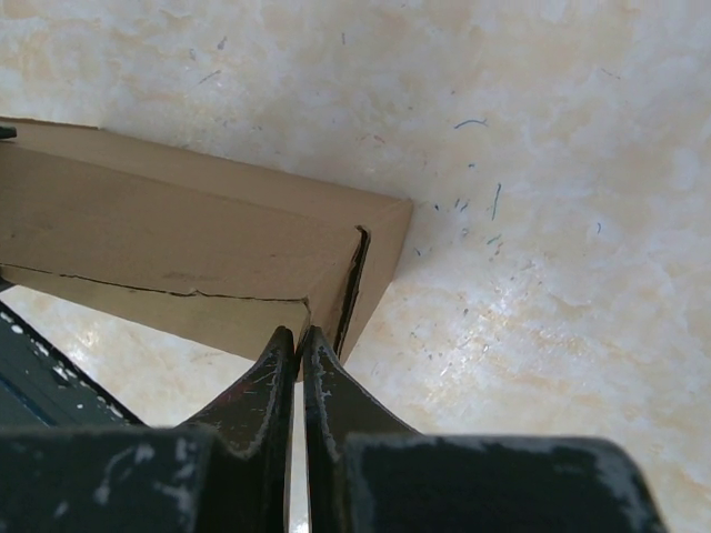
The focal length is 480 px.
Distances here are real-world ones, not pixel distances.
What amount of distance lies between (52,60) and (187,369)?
279mm

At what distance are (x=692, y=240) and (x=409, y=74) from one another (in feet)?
0.681

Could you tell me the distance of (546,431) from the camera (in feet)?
1.159

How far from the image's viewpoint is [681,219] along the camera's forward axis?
315 millimetres

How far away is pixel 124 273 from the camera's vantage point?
0.462ft

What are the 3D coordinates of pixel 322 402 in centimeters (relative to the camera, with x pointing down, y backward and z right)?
(2.5, -8.8, -0.6)

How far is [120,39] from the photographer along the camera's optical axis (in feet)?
1.177

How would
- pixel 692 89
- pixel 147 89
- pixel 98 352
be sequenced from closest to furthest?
pixel 692 89
pixel 147 89
pixel 98 352

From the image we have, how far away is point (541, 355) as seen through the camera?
1.130 ft

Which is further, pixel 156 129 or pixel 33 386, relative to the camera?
pixel 33 386

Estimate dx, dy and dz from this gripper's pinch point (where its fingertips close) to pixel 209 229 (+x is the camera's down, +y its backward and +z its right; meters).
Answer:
(-0.034, -0.006, -0.031)

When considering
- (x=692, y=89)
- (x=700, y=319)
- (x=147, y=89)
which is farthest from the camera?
(x=147, y=89)

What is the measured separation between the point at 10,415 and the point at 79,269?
16.38 inches

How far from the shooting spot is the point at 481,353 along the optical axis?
0.352 meters

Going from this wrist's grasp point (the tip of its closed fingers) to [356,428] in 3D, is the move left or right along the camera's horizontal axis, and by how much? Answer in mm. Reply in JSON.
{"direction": "right", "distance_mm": 17}

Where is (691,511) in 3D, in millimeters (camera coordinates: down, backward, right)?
(167, -345, 229)

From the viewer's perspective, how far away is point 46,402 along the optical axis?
43.0 centimetres

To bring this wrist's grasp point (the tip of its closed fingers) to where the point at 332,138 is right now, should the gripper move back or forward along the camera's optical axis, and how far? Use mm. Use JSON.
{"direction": "forward", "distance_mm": 196}

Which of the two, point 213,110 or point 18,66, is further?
point 18,66

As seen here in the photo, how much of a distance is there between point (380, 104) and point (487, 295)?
0.498 feet

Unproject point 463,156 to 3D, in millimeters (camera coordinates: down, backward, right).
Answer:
(-74, -331, 72)

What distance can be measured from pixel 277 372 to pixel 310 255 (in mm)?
56

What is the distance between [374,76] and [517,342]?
209 millimetres

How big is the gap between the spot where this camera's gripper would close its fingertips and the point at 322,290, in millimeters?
16

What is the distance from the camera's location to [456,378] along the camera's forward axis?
1.175ft

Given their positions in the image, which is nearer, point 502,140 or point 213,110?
point 502,140

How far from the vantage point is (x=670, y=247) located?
1.045 feet
